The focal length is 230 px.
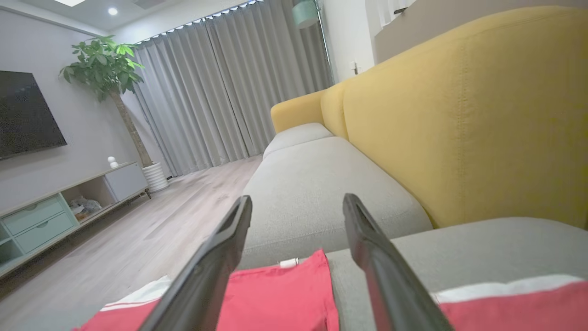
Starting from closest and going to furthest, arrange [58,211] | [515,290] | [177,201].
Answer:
[515,290] → [58,211] → [177,201]

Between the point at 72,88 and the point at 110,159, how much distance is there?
2.817 feet

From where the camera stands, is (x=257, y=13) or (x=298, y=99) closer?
(x=298, y=99)

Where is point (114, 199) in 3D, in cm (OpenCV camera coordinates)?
(-183.7, 16.1, 226.5)

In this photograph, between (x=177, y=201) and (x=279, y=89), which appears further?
(x=279, y=89)

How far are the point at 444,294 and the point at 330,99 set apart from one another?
5.655ft

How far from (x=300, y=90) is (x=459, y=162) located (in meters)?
3.182

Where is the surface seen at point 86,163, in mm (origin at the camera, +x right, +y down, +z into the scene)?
(-2247, -216, 2372)

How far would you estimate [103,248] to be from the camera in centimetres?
167.3

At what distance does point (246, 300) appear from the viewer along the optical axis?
0.314m

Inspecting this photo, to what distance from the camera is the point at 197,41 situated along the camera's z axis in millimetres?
3126

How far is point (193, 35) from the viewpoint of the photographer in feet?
10.179

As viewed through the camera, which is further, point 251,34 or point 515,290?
point 251,34

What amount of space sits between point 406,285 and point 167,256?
1.501 meters

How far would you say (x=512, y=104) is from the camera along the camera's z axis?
0.371 metres

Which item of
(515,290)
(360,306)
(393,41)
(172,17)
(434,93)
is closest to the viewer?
(515,290)

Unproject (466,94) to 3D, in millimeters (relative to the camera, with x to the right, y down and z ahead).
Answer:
(303, -158, 390)

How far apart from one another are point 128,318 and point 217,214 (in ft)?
4.551

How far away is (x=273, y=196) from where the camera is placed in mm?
699

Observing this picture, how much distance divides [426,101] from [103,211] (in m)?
2.740

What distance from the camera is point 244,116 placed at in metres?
3.438

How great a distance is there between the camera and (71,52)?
244.3 cm

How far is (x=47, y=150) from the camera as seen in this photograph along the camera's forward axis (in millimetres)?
2026
